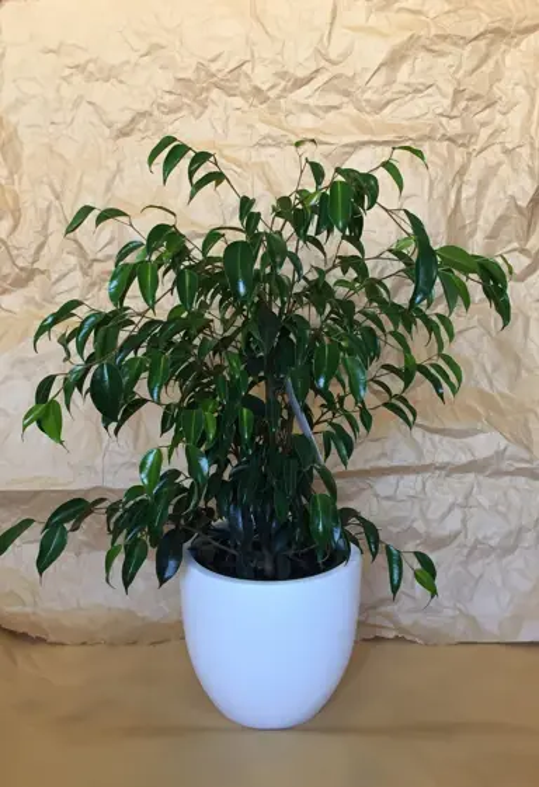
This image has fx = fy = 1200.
> When you look at this photo, can you tell me which of the two, the glossy white planter or the dark green leaf seen at (423,263), is positioned farther away from the camera that took it?
[A] the glossy white planter
[B] the dark green leaf
[A] the glossy white planter
> Tell me the distance from the viewpoint to the plant pot rim.
[A] 110.2 centimetres
[B] 76.5 centimetres
[A] 110.2 centimetres
> i need the depth for the surface at (93,190)
[A] 126.6 centimetres
[B] 185.0 centimetres
[A] 126.6 centimetres
